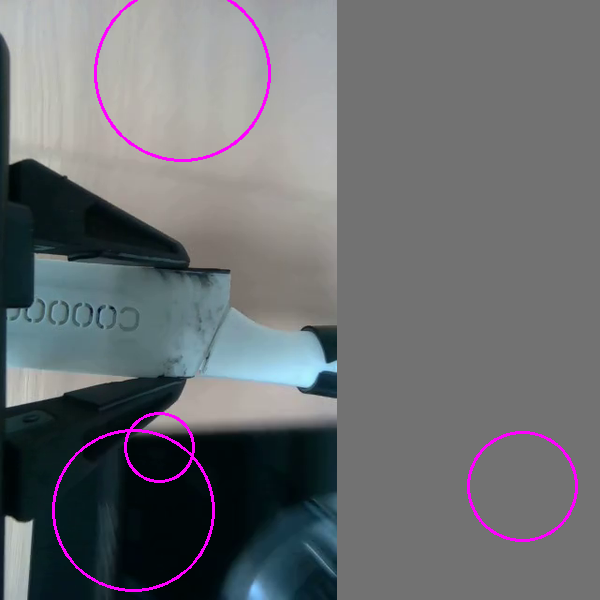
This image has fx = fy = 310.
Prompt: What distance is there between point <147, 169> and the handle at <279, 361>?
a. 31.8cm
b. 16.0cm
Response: b

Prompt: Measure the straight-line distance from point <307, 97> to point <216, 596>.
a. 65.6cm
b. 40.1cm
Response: b

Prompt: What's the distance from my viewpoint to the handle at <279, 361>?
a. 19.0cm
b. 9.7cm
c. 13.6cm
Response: c

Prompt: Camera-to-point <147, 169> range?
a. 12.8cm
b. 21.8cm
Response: b

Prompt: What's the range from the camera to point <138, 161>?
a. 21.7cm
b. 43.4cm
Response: a

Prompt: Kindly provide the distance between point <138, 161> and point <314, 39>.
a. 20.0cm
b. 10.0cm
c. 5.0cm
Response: a

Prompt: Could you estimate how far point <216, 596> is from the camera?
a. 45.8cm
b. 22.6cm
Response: b

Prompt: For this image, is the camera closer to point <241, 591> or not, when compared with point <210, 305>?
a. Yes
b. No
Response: b

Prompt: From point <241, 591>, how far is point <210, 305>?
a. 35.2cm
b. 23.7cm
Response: b

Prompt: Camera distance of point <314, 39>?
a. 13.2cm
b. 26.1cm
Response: b

